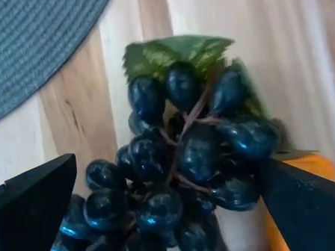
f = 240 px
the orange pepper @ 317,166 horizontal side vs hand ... right
